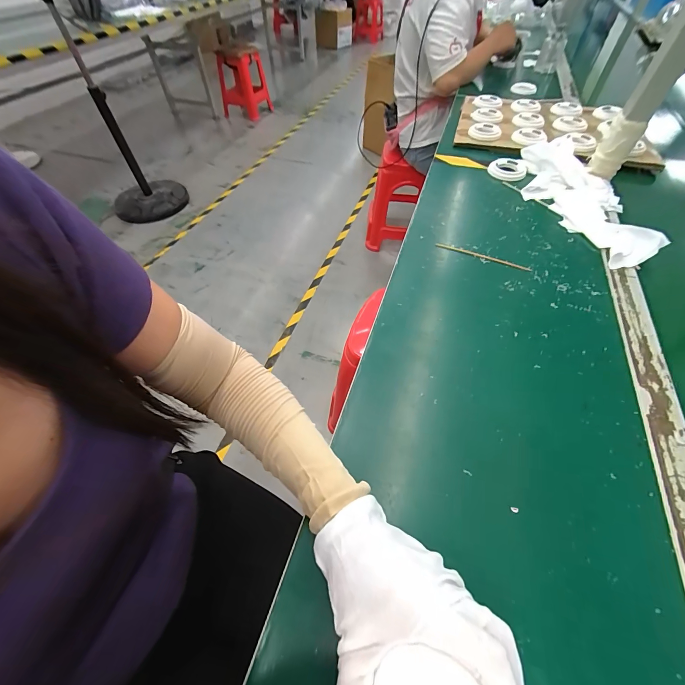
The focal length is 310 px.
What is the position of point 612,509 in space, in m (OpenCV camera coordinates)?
(0.240, 0.149, 0.278)

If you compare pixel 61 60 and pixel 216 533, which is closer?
pixel 216 533

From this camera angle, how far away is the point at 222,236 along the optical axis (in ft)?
6.15

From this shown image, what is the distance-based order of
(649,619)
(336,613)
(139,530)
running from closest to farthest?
(336,613)
(649,619)
(139,530)

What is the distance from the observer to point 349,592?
0.20 m

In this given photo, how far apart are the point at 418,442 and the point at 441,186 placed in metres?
0.56

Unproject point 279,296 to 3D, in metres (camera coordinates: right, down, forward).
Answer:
(-0.304, -0.223, 1.520)

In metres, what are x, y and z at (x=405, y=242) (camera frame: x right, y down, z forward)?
(0.106, -0.171, 0.532)

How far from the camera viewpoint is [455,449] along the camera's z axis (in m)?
0.31

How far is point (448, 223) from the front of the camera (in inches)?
21.81

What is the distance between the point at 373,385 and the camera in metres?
0.35

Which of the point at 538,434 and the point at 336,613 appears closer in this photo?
the point at 336,613

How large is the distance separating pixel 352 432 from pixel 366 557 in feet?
0.42

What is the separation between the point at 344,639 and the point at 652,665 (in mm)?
224

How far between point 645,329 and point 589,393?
15.3cm

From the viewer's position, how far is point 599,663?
22.1 cm

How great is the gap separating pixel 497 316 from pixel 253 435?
1.120 feet

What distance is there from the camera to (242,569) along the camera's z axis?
415mm

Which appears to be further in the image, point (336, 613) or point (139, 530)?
point (139, 530)

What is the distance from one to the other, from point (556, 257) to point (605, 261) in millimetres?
82

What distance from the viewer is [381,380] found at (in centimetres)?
35.7

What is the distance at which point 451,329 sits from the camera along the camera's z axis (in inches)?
16.03

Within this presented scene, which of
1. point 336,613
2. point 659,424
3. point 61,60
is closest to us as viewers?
point 336,613
